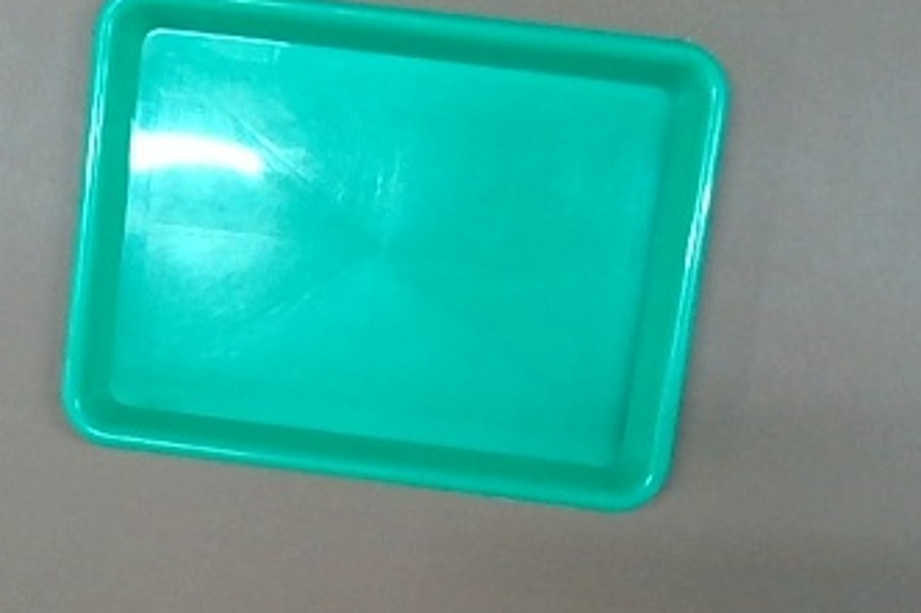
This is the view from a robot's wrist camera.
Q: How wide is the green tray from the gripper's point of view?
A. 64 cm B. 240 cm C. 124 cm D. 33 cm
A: D
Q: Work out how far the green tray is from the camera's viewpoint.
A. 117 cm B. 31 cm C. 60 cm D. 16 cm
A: C
